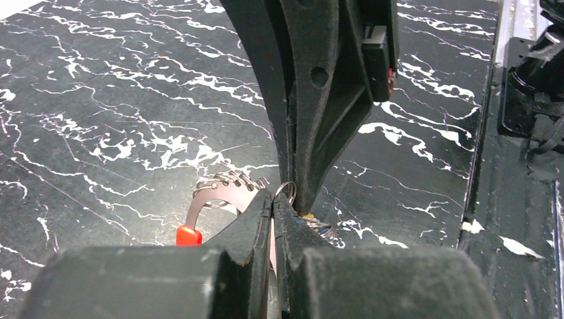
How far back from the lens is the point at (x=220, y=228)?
24.2 centimeters
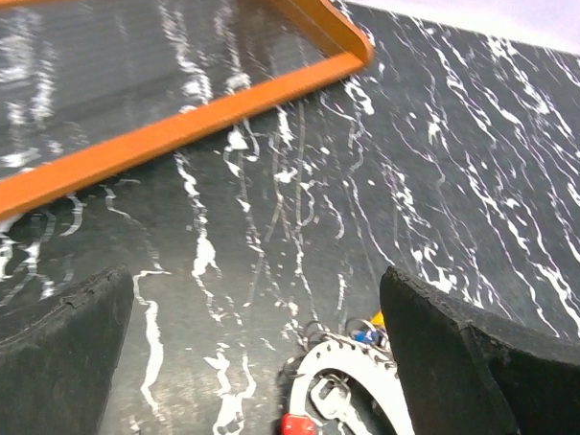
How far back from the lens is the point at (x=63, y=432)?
9.3 centimeters
